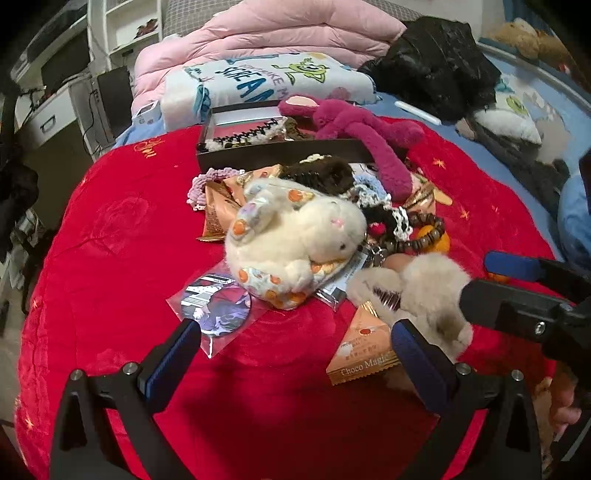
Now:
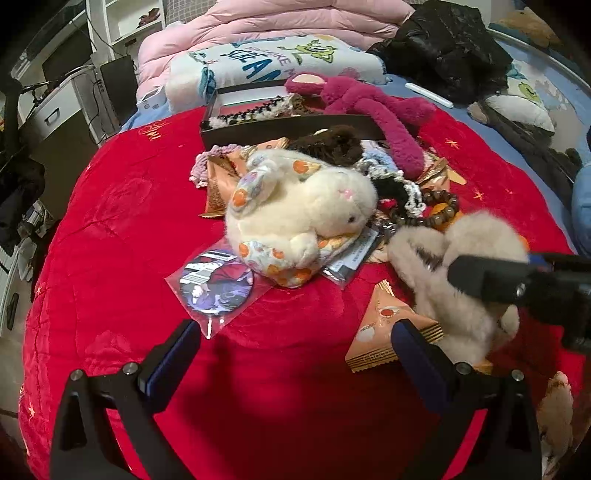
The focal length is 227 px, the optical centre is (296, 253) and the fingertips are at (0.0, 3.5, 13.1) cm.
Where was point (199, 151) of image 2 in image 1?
[195, 173]
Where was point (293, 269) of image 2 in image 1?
[288, 293]
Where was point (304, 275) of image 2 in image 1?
[298, 298]
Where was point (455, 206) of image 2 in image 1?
[441, 229]
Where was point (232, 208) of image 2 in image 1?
[232, 236]
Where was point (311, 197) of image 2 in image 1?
[305, 226]
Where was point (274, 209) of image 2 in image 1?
[271, 237]
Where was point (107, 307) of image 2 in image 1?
[108, 325]
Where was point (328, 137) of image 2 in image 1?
[321, 167]
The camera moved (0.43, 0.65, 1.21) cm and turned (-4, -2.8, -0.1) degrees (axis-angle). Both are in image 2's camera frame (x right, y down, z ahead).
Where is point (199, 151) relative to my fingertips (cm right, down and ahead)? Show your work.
Match in image 1: (195, 173)
Lens distortion: too large to triangulate
Depth ≈ 26.0 cm
Right of the camera ≈ -12.9 cm
Down from the camera ≈ -13.6 cm
From the fingertips = (right, down, depth) − fingertips = (-12.9, -13.6, 26.0) − (0.0, 3.5, 13.1) = (-12.9, -17.1, 12.9) cm
Between the fingers? no
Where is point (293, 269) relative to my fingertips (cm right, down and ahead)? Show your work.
Match in image 1: (288, 293)
Lens distortion: small
With the camera's turn undone = (288, 293) rotated by (4, 2.8, 0.1) degrees = (299, 277)
Parallax in y = 277 − 269 = 8 px, too small to triangulate
Depth ≈ 14.1 cm
Right of the camera = (x − centre x) × depth ÷ focal length = (293 − 296) × 14.1 ÷ 227 = -0.2 cm
Down from the camera = (y − centre y) × depth ÷ focal length = (269 − 253) × 14.1 ÷ 227 = 1.0 cm
From the fingertips = (right, down, depth) − fingertips = (-0.2, 1.0, 14.1) − (0.0, 3.5, 13.1) = (-0.2, -2.5, 1.0) cm
Between the fingers? no
